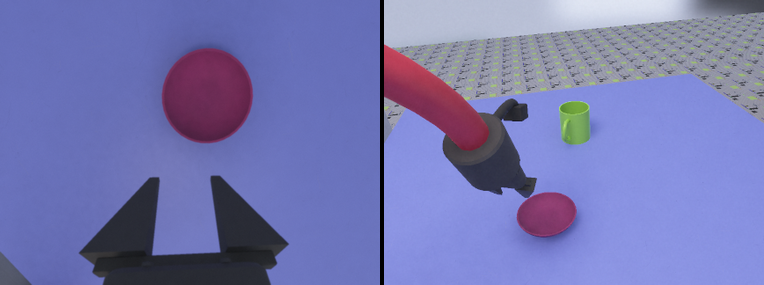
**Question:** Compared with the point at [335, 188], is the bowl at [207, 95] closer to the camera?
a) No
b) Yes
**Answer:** b

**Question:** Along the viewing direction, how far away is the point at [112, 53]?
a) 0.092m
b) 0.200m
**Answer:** b

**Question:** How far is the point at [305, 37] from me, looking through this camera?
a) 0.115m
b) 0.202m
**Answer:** b

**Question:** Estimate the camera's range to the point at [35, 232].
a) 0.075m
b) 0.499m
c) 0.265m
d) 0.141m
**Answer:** c

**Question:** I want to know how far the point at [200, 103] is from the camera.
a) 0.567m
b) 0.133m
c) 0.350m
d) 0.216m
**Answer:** d

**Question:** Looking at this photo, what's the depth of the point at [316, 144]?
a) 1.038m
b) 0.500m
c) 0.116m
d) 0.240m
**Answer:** d

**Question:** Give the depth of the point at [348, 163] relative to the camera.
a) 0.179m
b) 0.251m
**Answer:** b

